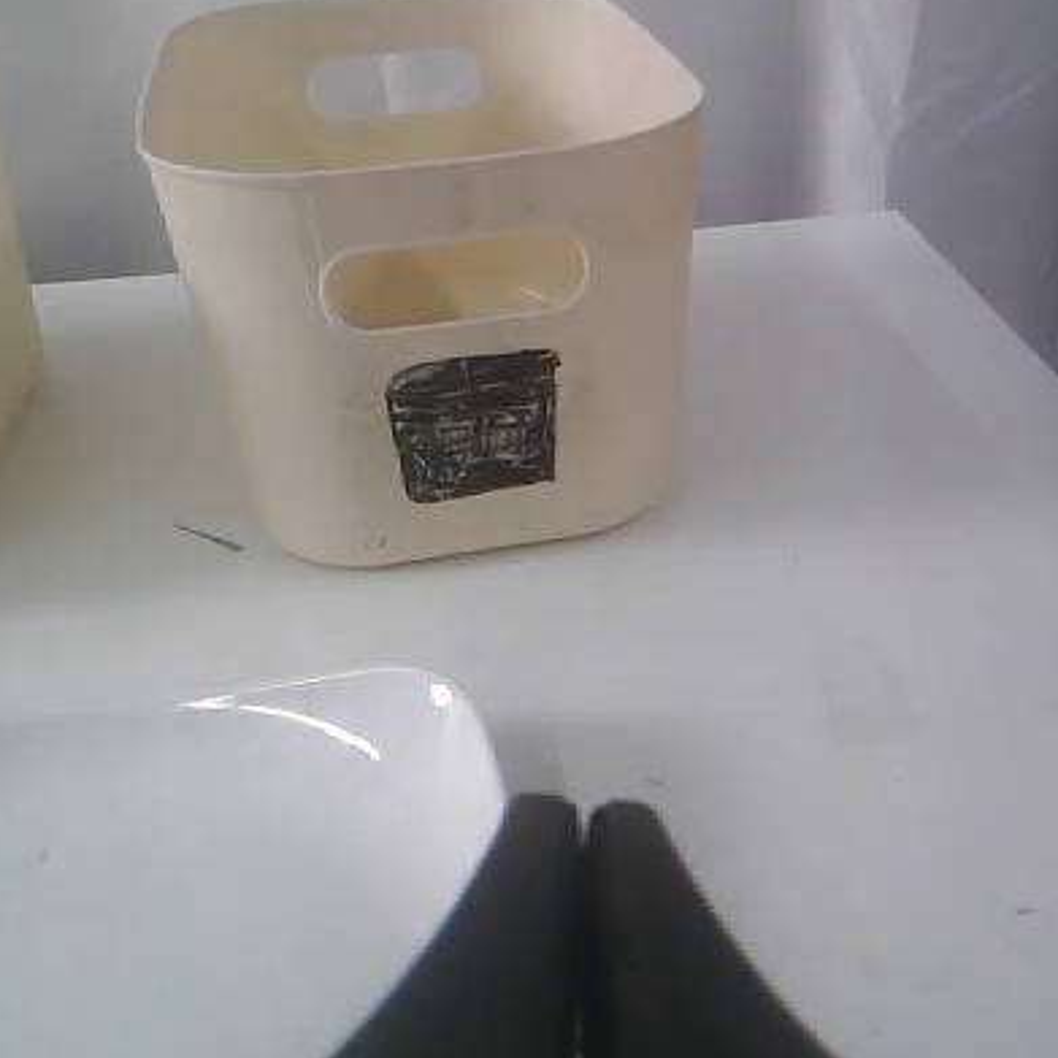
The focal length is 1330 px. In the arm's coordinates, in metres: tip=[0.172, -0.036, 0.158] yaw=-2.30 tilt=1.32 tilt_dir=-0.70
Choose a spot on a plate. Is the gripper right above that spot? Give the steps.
Plate: at (74, 943)
Going straight down, the gripper lands: below the image
Offset right in the image ≈ -0.138 m
Offset up in the image ≈ 0.133 m
Image right, in the arm's axes = (cos(yaw), sin(yaw)) = (cos(-2.30), sin(-2.30)) = (-0.666, -0.746)
Image up, in the arm's axes = (-sin(yaw), cos(yaw)) = (0.746, -0.666)
Move = offset right * image right + offset up * image up = -0.138 * (-0.666, -0.746) + 0.133 * (0.746, -0.666) = (0.191, 0.014) m
Target = tip + move = (0.172, -0.036) + (0.191, 0.014) = (0.363, -0.022) m
Length of the move = sqrt(0.191^2 + 0.014^2) = 0.192 m
Lined up (within 0.02 m)? 0.192 >= 0.02, so no
